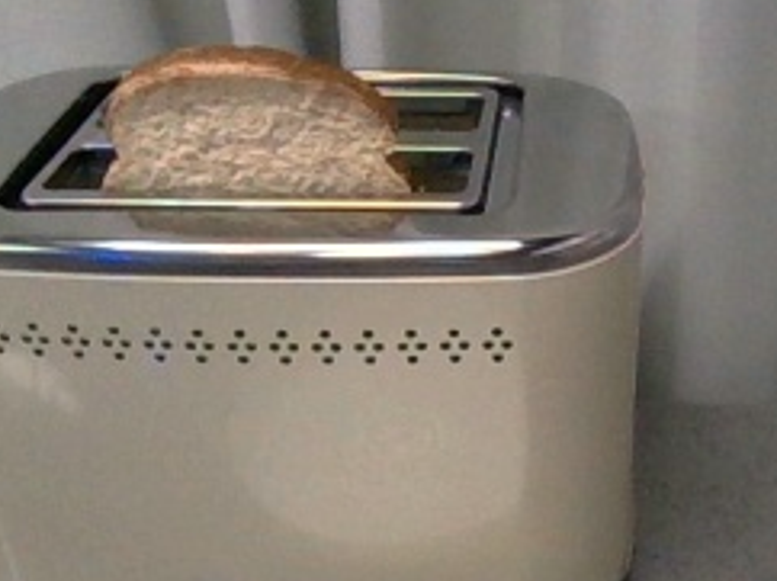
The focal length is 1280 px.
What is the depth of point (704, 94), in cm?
56.9
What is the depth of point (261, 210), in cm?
40.6
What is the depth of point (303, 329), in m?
0.402
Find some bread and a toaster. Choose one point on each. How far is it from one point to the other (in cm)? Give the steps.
Bread: pixel (216, 120), depth ≈ 40.5 cm
Toaster: pixel (255, 425), depth ≈ 42.2 cm
Gap in the image plane ≈ 9.8 cm
Depth gap = 42.2 − 40.5 = 1.7 cm
Total distance = √(gap in the image plane² + depth gap²) = √(9.8² + 1.7²) = 9.9 cm
